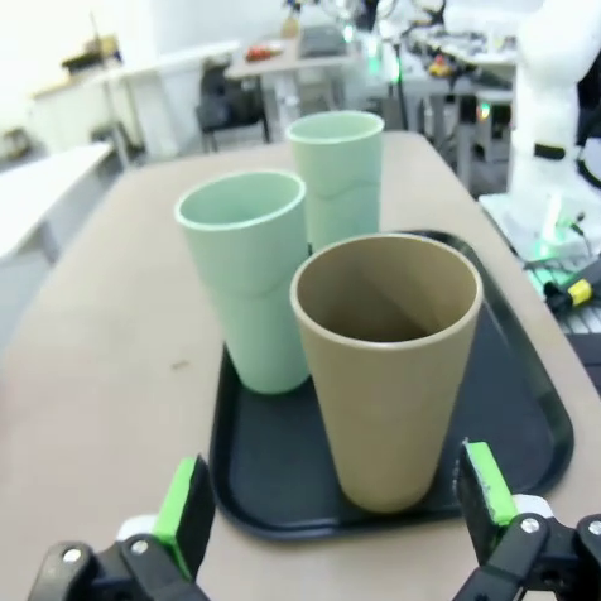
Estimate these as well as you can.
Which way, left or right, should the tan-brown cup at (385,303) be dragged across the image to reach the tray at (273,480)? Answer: left
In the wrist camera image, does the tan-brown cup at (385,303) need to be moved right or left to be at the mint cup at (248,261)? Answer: left
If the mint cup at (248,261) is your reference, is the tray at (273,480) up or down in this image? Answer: down
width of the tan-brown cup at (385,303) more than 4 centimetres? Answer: yes
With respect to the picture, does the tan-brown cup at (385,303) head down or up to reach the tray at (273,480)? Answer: down
